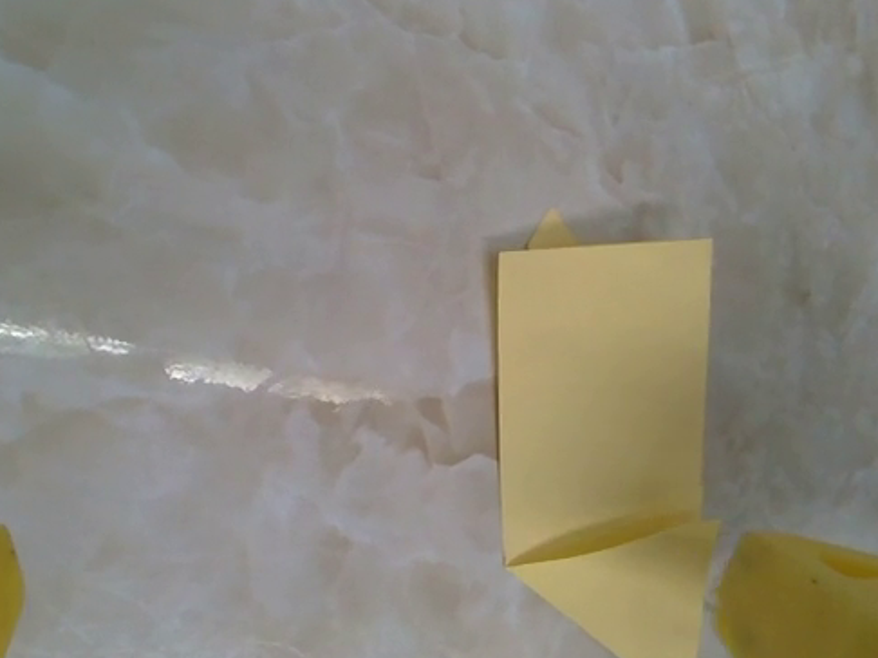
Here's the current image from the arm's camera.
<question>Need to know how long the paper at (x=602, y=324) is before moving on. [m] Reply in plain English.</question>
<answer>The span of the paper at (x=602, y=324) along its longest direction is 0.145 m.</answer>
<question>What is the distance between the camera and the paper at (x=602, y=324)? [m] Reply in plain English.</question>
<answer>From where the picture was taken, the paper at (x=602, y=324) is about 0.244 m away.</answer>
